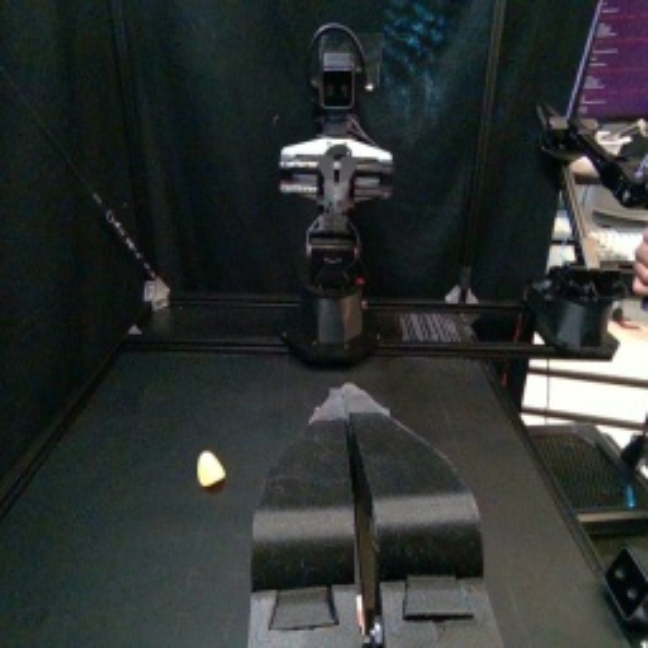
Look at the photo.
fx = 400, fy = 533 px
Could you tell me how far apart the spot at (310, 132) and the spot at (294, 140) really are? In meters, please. Around 0.039 m.
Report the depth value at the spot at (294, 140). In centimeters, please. Around 95.9 cm.
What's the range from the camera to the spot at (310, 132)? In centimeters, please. Around 95.2 cm.
